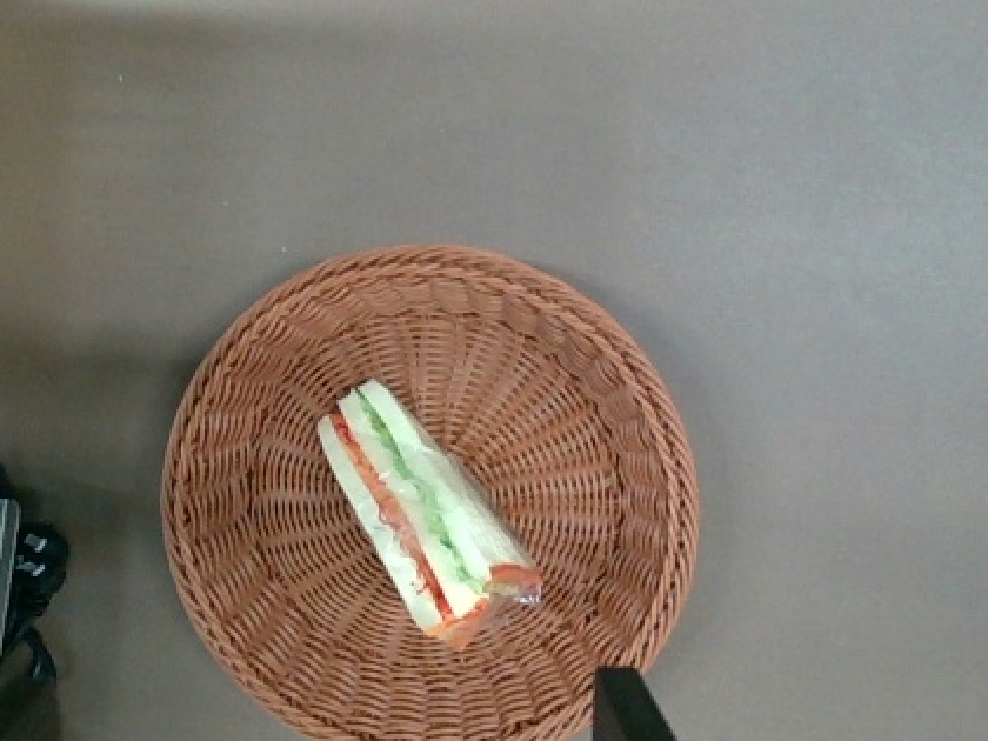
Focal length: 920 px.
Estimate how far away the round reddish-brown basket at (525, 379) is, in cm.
50.8
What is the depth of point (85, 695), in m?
0.58
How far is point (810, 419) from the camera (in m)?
0.52
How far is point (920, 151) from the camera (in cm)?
49.8
